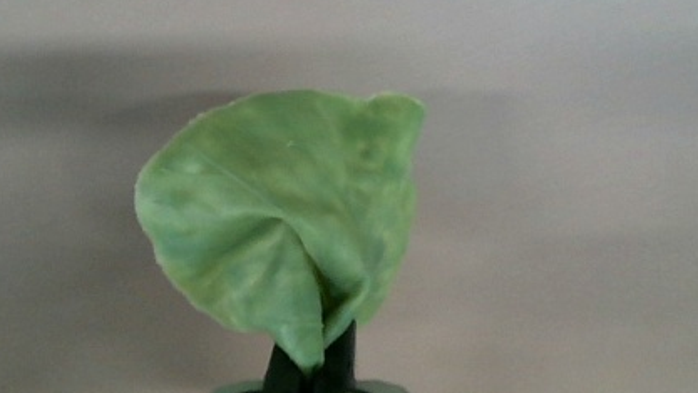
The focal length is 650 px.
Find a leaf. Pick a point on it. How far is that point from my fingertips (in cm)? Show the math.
Where the fingertips would meet: at (317, 348), depth: about 16.4 cm
Leaf: at (277, 206), depth: about 14.4 cm
Ahead = object depth - fingertip depth = 14.4 - 16.4 = -2.0 cm
Right of the fingertips: about -0.8 cm
Down from the fingertips: about -3.9 cm
Total distance = sqrt(ahead^2 + right^2 + down^2) = sqrt((-2.0)^2 + (-0.8)^2 + (-3.9)^2) = 4.5 cm
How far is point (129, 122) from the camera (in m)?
0.234
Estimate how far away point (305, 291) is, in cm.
14.5
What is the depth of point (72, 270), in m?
0.245
